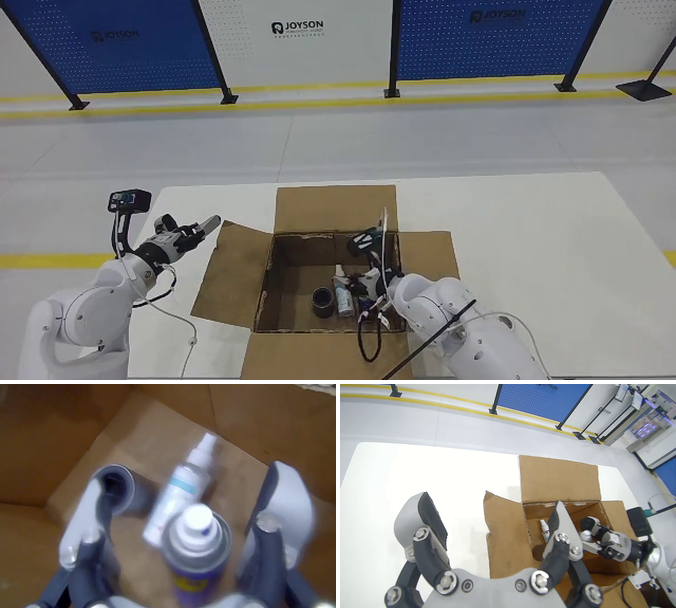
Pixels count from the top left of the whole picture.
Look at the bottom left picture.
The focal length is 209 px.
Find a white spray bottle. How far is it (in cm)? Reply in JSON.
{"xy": [181, 491], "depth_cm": 21.7}
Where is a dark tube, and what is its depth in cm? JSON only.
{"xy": [124, 489], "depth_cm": 20.1}
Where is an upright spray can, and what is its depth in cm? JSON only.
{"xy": [197, 556], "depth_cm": 10.2}
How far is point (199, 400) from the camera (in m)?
0.202
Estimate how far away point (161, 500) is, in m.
0.221
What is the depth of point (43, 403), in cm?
21.5
